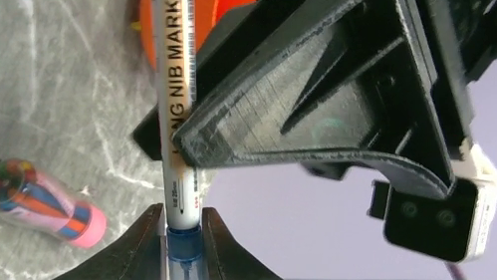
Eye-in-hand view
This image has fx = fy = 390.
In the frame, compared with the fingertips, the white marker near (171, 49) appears higher.
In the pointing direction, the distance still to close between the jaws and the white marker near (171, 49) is 0.010 m.
